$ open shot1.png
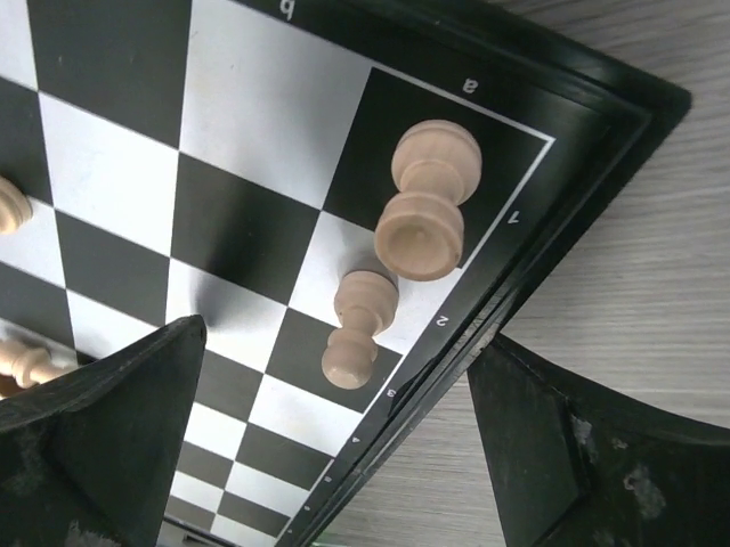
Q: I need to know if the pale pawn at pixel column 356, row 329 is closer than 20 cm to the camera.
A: yep
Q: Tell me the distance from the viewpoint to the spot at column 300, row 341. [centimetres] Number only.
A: 14.7
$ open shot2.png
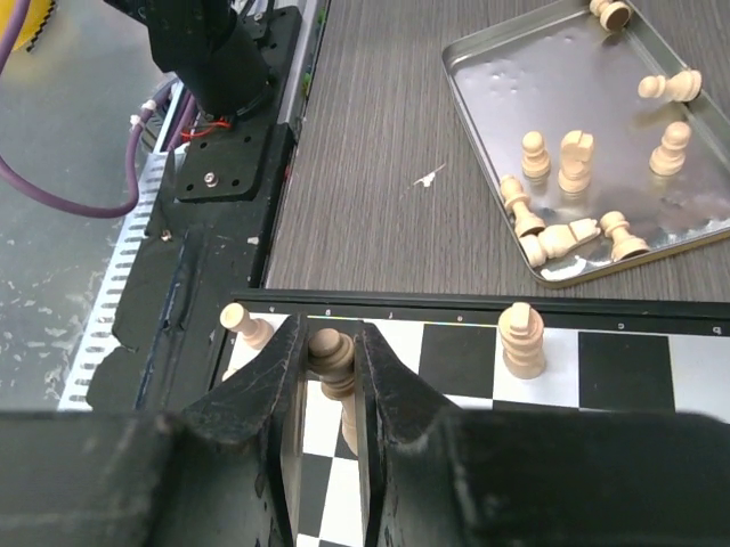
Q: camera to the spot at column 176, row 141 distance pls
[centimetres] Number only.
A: 40.9
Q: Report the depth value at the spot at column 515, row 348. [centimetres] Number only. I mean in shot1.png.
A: 11.7
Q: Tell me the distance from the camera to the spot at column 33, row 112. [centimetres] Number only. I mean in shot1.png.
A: 11.5
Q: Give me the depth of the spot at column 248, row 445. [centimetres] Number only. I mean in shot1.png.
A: 19.5
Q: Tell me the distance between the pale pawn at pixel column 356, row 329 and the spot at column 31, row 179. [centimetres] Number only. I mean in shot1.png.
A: 9.7
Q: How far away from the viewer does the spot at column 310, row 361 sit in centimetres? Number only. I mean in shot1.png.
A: 15.3
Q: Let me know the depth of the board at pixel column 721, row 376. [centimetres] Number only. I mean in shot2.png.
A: 20.5
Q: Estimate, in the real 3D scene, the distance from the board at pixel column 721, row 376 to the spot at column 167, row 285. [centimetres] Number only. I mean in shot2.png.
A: 31.3
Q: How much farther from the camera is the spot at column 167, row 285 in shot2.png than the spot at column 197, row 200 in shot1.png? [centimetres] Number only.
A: 21.5
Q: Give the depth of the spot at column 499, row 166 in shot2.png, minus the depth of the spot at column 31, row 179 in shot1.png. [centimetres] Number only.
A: 17.6
